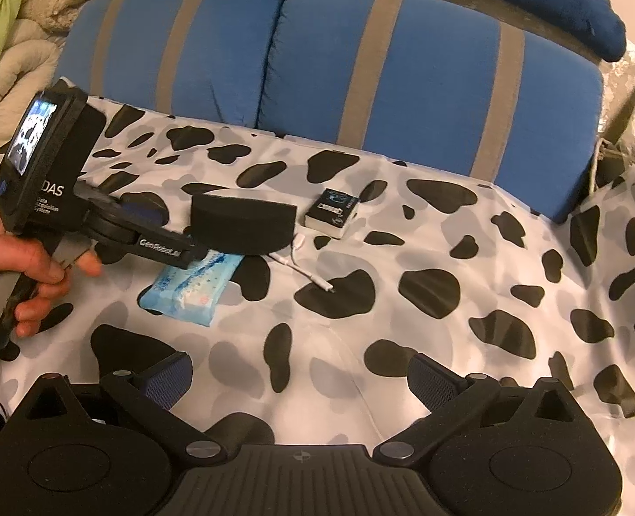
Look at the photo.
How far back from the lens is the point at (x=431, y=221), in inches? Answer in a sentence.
Measured from the camera, the point at (x=431, y=221) is 16.5 inches away.
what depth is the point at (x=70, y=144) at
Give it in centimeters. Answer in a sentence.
The range from the camera to the point at (x=70, y=144) is 14.8 centimeters.
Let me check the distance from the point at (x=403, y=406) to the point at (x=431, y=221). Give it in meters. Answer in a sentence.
In the real scene, the point at (x=403, y=406) and the point at (x=431, y=221) are separated by 0.261 meters, point to point.
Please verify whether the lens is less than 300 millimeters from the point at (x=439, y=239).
nope
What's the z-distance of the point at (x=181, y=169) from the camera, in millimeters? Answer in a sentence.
The distance between the lens and the point at (x=181, y=169) is 456 millimeters.
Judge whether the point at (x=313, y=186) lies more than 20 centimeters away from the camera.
yep
